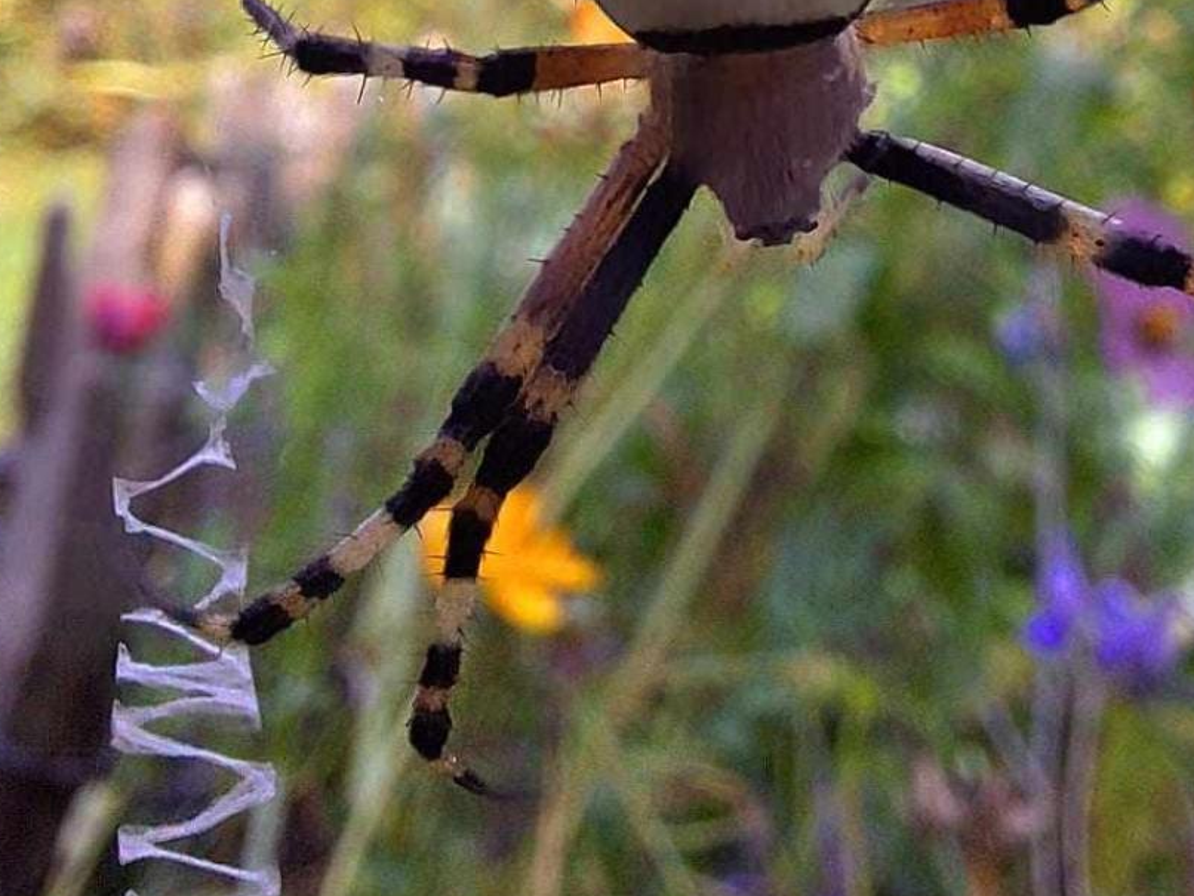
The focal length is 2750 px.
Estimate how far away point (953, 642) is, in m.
0.735
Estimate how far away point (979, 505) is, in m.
0.767
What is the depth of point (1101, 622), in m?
0.659
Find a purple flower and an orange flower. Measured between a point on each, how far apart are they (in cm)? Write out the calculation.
Purple flower: at (1163, 332), depth: about 76.1 cm
Orange flower: at (519, 562), depth: about 58.8 cm
Difference across the image: about 16.7 cm
Depth difference = 76.1 - 58.8 = 17.3 cm
Distance = sqrt(difference across the image^2 + depth difference^2) = sqrt(16.7^2 + 17.3^2) = 24.0 cm
